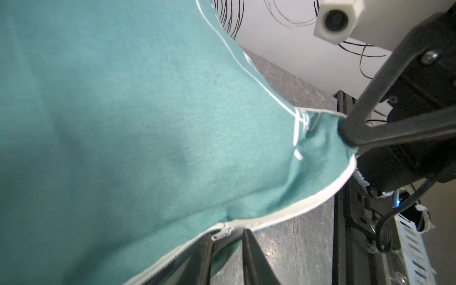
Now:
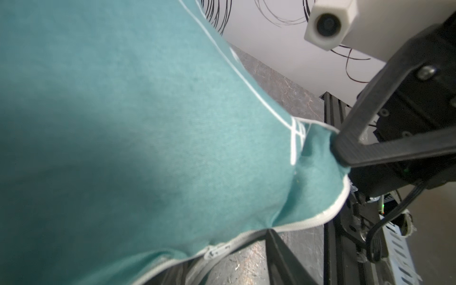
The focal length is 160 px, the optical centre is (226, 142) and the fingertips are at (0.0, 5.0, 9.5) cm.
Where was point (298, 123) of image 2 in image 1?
[301, 112]
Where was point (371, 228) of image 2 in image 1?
[381, 219]
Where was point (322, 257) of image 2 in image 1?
[332, 245]
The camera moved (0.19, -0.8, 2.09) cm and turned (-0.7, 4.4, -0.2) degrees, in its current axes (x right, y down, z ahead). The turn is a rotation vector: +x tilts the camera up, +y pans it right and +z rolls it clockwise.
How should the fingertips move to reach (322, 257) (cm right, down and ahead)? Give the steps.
In image 1: (332, 245)
Lens distortion: small
Corrected for the turn = (332, 245) rotated by (0.7, -4.4, 0.2) degrees = (314, 238)
Disparity in y = 238 - 257 = -19 px
Pixels from centre = 238 - 142 = 96 px
Depth = (focal length · move down - pixels from centre · move ahead) / disparity = (160 · (-0.8) - 96 · 2.09) / (-19) = (-128 - 200.64) / (-19) = -328.64 / (-19) = 17.3 cm
Right of the camera ≈ 10.5 cm
Down from the camera ≈ 11.7 cm
From the fingertips = (right, down, depth) - fingertips = (10.5, 11.7, 17.3) - (0.0, 5.0, 9.5) = (10.5, 6.7, 7.8) cm
Between the fingers? no
